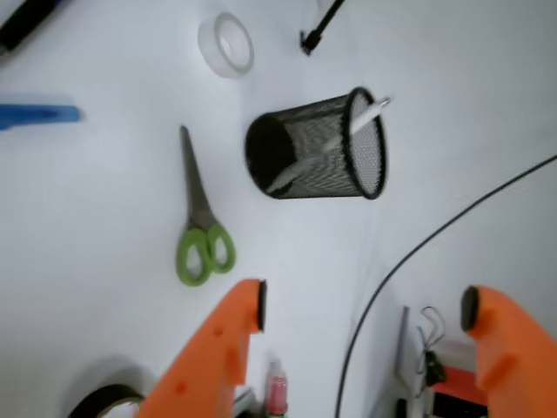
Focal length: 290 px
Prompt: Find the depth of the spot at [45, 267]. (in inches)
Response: 5.9in

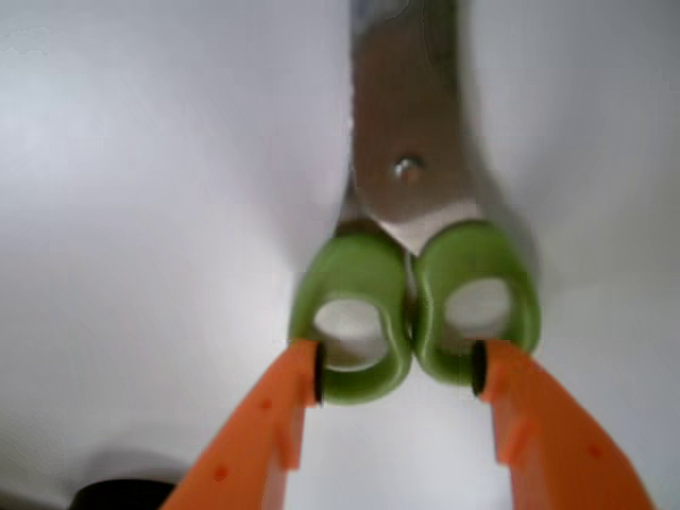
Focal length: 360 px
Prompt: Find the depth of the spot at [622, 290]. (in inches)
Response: 3.1in

